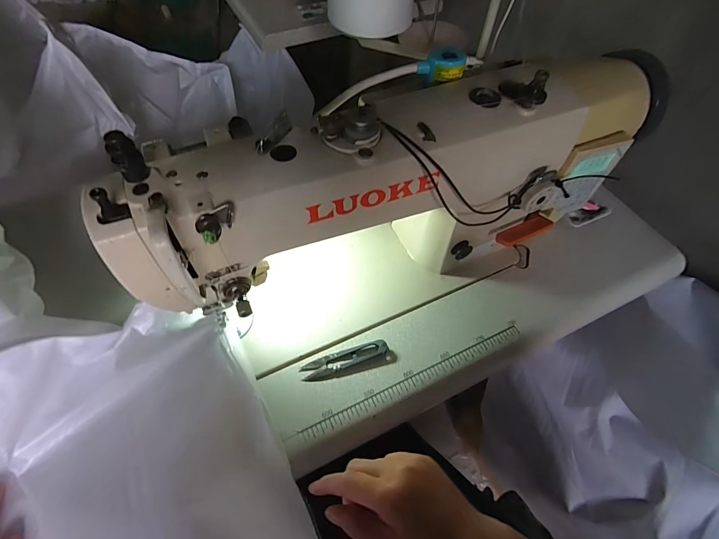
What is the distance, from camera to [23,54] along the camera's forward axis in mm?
979

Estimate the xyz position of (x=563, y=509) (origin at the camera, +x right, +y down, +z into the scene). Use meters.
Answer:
(0.346, 0.407, 0.610)

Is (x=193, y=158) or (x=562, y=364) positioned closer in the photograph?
(x=193, y=158)

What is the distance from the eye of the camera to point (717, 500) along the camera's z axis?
508mm

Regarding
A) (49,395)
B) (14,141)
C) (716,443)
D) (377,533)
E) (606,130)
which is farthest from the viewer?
(14,141)

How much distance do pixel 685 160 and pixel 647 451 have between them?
518 millimetres

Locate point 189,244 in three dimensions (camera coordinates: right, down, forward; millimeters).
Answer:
(-128, -19, 272)

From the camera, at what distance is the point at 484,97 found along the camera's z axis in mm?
345

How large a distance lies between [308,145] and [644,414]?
685 millimetres

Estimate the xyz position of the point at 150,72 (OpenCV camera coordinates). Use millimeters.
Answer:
(-670, -629, 1152)

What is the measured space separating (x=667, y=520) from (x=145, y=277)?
0.750 metres

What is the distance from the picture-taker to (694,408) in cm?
54.3

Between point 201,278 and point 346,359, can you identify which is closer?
point 201,278

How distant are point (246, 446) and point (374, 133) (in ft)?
1.038

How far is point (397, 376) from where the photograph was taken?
41.6 cm

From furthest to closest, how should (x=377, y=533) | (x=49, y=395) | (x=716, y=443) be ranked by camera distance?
1. (x=716, y=443)
2. (x=49, y=395)
3. (x=377, y=533)

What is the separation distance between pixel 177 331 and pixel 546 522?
2.401ft

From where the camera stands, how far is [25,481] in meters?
0.334

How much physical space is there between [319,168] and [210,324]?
0.258m

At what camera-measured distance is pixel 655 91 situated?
1.337 ft

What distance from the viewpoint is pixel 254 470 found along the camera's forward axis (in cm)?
34.0

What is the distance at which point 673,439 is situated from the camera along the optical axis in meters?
0.557

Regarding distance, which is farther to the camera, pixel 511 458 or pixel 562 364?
pixel 511 458
